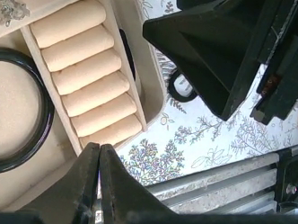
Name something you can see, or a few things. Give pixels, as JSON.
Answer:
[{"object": "padded ring rolls", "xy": [83, 83]}, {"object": "silver necklace", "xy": [7, 5]}]

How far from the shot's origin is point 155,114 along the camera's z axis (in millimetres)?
267

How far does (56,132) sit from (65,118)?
1.02 inches

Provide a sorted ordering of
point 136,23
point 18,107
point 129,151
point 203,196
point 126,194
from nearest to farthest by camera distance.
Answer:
point 126,194
point 18,107
point 136,23
point 129,151
point 203,196

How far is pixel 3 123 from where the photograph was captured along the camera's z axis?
20.8cm

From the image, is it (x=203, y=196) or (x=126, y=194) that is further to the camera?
(x=203, y=196)

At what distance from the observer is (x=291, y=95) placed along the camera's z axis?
0.541ft

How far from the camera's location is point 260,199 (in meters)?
0.443

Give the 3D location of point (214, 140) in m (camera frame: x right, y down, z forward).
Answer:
(0.064, 0.029, 0.363)

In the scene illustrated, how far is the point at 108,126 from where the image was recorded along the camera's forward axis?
23.7cm

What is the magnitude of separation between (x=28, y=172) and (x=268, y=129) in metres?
0.302

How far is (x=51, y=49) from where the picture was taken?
0.669ft

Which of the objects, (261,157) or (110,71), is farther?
(261,157)

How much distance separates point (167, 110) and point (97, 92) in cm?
9.9

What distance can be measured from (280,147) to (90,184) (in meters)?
0.399

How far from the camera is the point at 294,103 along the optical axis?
0.168 metres

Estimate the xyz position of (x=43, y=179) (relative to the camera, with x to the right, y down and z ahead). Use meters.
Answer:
(-0.072, 0.046, 0.230)

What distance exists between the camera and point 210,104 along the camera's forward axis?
0.204 meters
